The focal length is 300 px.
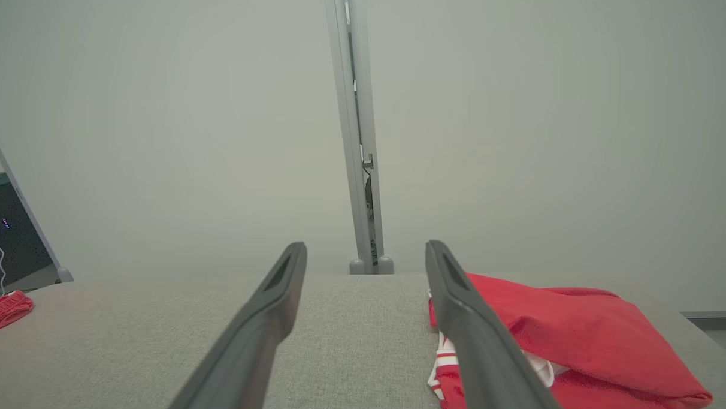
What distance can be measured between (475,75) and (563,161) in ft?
0.832

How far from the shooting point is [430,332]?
0.305 meters

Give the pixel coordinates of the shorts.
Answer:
(3, 312)

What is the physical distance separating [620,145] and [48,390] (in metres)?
0.939

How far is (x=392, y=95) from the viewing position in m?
0.617

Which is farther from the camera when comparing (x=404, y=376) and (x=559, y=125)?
(x=559, y=125)

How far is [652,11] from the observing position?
50.9 cm

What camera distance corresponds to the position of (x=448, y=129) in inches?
24.50

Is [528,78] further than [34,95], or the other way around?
[34,95]

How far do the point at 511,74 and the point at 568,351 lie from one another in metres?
0.519

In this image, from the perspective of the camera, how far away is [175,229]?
779 mm

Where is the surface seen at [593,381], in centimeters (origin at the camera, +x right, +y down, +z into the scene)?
(18.5, 14.2, 22.2)

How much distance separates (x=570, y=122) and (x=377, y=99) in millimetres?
383

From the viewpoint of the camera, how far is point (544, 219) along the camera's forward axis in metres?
0.655

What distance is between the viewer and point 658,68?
534 millimetres

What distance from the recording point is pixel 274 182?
2.300 ft

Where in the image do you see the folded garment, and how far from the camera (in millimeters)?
(578,338), 228 millimeters

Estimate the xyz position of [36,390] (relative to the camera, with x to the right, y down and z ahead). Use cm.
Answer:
(-33.2, 18.8, 26.6)

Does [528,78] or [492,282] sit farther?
[528,78]
